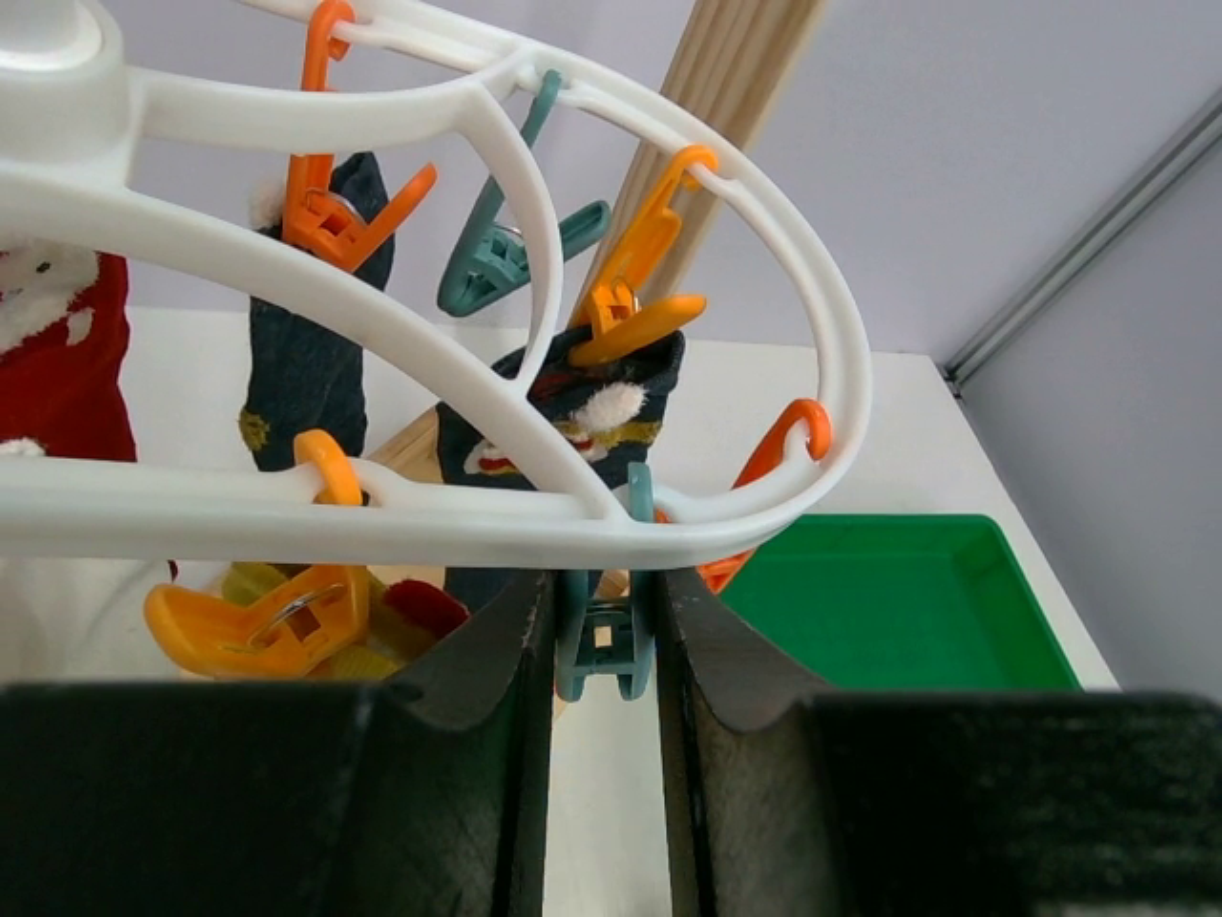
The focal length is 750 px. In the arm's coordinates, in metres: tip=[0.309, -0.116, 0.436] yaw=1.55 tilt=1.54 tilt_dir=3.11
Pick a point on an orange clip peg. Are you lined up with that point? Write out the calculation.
Orange clip peg: at (325, 606)
Where the gripper would land, going straight down: (406, 884)
Gap right in the picture ≈ -0.052 m
Gap up in the picture ≈ -0.009 m (as if seen from straight overhead; perspective puts the point's pixel above the landing spot)
Picture right, in the arm's axes = (cos(yaw), sin(yaw)) = (cos(1.55), sin(1.55)) = (0.021, 1.000)
Picture up, in the arm's axes = (-sin(yaw), cos(yaw)) = (-1.000, 0.021)
Move = gap right * picture right + gap up * picture up = -0.052 * (0.021, 1.000) + (-0.009) * (-1.000, 0.021) = (0.008, -0.052) m
Goal = tip + move = (0.309, -0.116) + (0.008, -0.052) = (0.317, -0.168) m
Length of the move = sqrt(0.008^2 + (-0.052)^2) = 0.053 m
Lined up (within 0.02 m)? 0.053 >= 0.02, so no
